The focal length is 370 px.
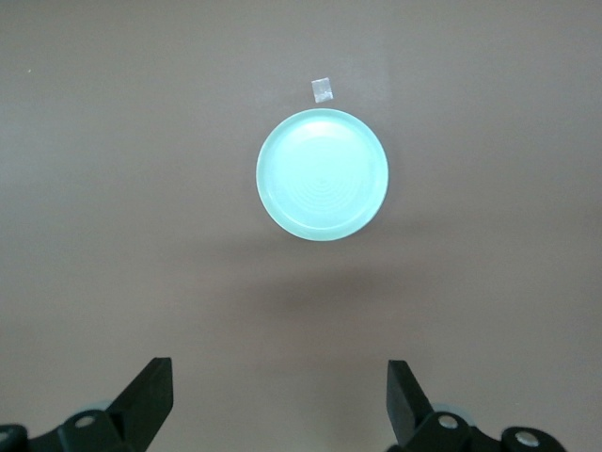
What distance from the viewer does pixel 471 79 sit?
487 mm

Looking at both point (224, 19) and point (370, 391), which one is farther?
point (370, 391)

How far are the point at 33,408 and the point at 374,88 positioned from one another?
0.784 metres

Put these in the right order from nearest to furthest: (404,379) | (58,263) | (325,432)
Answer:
(404,379) → (58,263) → (325,432)

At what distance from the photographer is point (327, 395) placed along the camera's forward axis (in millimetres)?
602

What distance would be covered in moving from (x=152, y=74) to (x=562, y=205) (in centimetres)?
61.0

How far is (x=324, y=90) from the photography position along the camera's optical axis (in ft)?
1.643

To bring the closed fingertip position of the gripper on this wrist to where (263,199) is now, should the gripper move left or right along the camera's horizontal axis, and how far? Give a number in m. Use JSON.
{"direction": "left", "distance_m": 0.048}

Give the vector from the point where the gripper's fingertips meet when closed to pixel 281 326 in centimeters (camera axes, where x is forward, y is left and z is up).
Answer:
(41.6, 2.5, -9.1)

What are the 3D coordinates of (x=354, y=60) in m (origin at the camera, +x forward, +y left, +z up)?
(0.490, -0.068, 0.228)

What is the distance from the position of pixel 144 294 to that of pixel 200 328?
4.14 inches

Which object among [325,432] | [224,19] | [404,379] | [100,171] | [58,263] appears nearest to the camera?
[404,379]

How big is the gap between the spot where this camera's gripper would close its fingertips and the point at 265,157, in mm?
398

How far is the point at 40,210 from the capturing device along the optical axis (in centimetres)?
56.3

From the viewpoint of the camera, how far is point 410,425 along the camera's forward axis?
0.116 m

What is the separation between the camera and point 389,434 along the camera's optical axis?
0.611m

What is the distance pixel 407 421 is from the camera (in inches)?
4.69

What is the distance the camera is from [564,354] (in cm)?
56.3

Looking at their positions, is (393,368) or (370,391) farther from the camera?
(370,391)

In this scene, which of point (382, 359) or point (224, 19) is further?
point (382, 359)

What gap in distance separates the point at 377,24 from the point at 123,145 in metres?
0.395

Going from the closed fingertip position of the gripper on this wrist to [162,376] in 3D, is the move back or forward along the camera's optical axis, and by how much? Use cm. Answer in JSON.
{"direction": "back", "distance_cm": 2.5}

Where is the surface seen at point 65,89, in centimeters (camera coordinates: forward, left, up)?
(52.0, 34.4, 20.2)

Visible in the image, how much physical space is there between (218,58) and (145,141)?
0.523ft

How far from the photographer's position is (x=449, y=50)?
480 millimetres

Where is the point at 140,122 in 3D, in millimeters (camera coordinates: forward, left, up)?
(525, 236, 155)

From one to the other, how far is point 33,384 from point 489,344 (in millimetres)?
772
